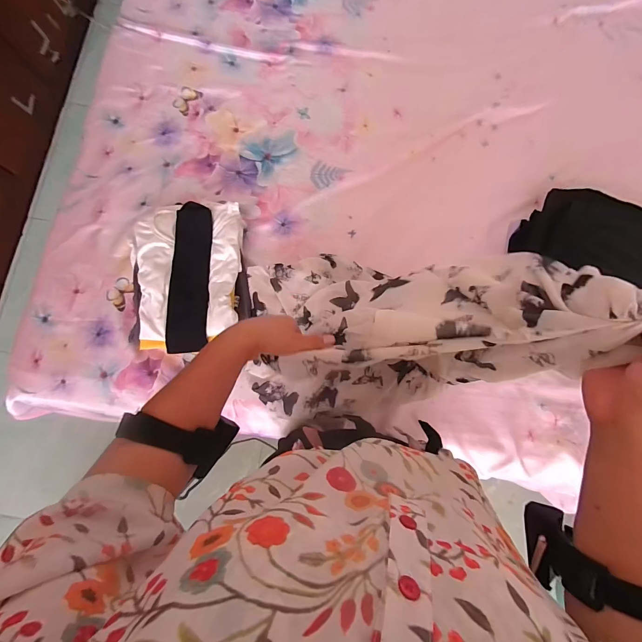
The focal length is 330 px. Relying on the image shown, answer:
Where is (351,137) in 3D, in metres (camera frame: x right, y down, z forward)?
(0.088, -0.521, 0.935)

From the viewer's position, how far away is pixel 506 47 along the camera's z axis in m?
0.97

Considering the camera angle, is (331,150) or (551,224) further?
(331,150)

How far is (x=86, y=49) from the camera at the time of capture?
1.67 m

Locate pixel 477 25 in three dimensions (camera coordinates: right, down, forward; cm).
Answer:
(47.0, -88.9, 99.3)

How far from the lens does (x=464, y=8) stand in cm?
101.4

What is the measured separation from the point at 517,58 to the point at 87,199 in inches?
50.92

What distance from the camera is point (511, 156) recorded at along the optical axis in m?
0.90

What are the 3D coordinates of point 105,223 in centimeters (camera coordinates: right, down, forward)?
(-57.6, -26.1, 88.3)

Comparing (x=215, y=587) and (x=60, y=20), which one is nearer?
(x=215, y=587)

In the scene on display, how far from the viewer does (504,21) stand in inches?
39.33

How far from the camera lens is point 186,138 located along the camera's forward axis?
0.95 metres

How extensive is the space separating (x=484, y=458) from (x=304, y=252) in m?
0.65

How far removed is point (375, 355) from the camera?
407 mm

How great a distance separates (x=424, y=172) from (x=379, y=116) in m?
0.21

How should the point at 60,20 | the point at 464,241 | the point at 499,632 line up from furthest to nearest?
the point at 60,20
the point at 464,241
the point at 499,632

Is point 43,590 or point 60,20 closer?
point 43,590

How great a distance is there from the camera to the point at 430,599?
0.17 m

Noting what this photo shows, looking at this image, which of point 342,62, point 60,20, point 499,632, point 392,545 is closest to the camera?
point 499,632

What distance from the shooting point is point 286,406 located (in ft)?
2.40

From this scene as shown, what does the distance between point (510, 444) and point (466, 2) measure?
4.233 ft

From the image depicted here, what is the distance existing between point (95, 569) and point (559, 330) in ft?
1.41

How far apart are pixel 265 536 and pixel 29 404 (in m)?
0.93
